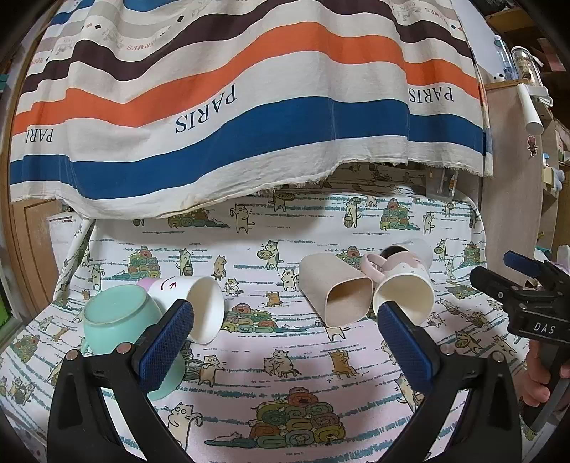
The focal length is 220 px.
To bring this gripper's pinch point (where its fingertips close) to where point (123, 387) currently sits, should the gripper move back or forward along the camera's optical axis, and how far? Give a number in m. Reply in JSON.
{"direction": "back", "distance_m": 0.088}

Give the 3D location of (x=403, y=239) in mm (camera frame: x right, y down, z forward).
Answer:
(252, 3, 413)

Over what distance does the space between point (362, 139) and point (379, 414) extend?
14.91 inches

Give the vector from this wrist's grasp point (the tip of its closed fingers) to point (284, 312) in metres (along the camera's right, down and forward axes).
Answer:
(0.000, 0.071, 0.165)

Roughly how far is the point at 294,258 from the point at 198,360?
0.24m

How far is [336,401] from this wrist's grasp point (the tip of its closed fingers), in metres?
0.12

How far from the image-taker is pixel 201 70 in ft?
0.89

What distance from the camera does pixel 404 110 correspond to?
11.16 inches

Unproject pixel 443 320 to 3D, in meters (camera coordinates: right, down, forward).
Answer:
(0.233, 0.121, 0.242)

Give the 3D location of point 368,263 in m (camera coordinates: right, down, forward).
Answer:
(0.107, 0.032, 0.265)

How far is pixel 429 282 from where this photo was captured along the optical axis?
213 mm

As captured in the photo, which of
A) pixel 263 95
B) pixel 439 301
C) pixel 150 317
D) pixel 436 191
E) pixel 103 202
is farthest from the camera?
pixel 436 191

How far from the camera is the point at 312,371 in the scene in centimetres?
19.2

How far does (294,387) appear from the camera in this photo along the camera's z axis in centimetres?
17.2

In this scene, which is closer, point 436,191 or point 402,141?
point 402,141

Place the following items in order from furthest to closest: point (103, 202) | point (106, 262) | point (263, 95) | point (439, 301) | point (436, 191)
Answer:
point (436, 191) → point (106, 262) → point (439, 301) → point (103, 202) → point (263, 95)

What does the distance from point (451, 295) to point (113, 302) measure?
488 millimetres

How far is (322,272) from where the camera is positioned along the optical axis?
28.1 cm

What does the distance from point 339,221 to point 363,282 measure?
146mm

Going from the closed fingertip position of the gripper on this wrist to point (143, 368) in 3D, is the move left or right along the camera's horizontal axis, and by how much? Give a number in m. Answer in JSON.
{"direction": "left", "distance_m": 0.049}

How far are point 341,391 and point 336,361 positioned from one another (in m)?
0.04

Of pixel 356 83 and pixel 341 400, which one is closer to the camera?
pixel 341 400

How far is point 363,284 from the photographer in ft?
0.90

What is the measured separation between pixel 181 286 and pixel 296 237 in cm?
22.8

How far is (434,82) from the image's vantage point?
0.981ft

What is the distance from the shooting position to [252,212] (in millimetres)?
367
